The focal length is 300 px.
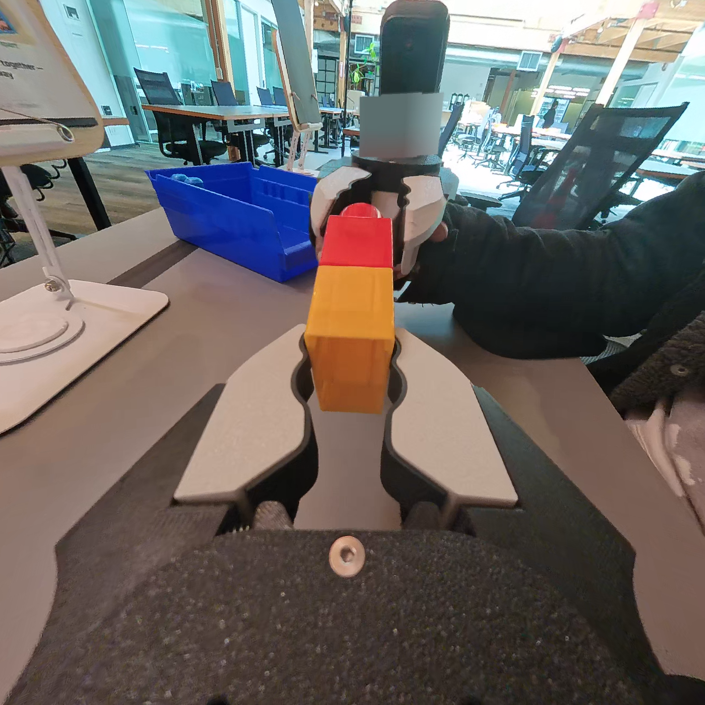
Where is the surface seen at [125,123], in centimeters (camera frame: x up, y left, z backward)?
(130.0, 128.8, -167.8)

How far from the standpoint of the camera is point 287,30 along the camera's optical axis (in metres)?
0.883

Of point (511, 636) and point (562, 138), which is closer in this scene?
point (511, 636)

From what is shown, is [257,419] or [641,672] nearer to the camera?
[641,672]

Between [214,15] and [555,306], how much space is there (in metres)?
5.980

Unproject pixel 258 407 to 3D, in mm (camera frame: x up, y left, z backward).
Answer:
(-15, 26, -83)

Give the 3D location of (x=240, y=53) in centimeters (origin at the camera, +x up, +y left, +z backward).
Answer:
(499.6, 187.0, -494.7)

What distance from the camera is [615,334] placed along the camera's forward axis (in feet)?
1.170

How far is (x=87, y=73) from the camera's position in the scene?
13.762 feet

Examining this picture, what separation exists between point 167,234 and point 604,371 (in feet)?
2.291

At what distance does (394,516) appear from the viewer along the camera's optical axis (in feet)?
0.653

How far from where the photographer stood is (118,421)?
0.236m

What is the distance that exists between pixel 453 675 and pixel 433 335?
34.5cm

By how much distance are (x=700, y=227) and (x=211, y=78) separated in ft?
22.041

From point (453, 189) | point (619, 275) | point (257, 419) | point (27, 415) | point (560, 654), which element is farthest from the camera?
point (619, 275)

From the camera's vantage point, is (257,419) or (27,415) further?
(27,415)

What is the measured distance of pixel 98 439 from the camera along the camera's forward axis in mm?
222

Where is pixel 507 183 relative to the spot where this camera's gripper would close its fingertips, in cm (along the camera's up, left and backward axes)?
(234.2, -215.3, -396.9)

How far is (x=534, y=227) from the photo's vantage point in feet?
3.635

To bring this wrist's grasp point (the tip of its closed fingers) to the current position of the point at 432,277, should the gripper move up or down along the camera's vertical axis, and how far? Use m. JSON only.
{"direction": "up", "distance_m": 0.073}

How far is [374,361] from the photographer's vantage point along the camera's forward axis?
11.2 cm

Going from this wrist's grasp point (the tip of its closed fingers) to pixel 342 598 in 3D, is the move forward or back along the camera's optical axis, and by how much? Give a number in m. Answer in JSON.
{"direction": "back", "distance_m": 0.099}

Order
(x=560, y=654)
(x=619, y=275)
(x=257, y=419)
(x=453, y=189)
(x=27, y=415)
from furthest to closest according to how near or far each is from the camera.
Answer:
(x=619, y=275), (x=27, y=415), (x=453, y=189), (x=257, y=419), (x=560, y=654)

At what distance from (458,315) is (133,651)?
1.311ft

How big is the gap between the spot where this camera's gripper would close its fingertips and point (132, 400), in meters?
0.222

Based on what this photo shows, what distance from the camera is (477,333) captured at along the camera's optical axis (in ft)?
1.170

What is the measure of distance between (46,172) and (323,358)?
257.8 centimetres
